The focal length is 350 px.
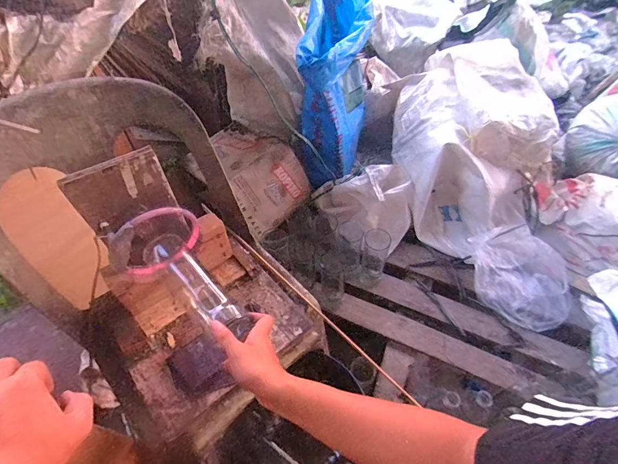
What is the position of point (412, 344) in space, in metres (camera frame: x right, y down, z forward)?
(0.293, 0.317, 0.964)

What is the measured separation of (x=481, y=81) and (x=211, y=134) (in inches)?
39.69

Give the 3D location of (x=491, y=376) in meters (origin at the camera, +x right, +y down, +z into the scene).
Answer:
(0.496, 0.392, 0.910)

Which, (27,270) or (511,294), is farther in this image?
(511,294)

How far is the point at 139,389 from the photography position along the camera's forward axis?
2.041ft

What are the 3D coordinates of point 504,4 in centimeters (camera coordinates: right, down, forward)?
(85.4, -99.0, 146.0)

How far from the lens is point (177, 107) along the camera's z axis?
2.153 ft

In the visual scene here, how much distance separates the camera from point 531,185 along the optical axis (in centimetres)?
113.5

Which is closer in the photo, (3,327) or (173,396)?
(173,396)

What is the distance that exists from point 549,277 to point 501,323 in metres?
0.216

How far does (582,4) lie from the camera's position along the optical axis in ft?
6.407

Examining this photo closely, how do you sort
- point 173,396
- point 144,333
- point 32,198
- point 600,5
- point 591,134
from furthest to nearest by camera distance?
1. point 600,5
2. point 591,134
3. point 32,198
4. point 144,333
5. point 173,396

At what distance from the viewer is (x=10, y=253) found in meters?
0.588

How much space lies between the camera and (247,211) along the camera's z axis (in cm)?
108.7

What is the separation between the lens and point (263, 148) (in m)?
1.104

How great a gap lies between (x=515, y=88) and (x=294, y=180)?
80.2 centimetres

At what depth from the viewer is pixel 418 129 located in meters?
1.170

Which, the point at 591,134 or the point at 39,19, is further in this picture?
the point at 591,134

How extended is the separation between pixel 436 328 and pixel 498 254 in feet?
1.055

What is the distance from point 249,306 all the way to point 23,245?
60.0cm

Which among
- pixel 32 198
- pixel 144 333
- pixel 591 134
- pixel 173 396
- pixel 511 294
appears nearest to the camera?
pixel 173 396

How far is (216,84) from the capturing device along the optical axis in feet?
4.138

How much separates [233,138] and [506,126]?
87.3 centimetres
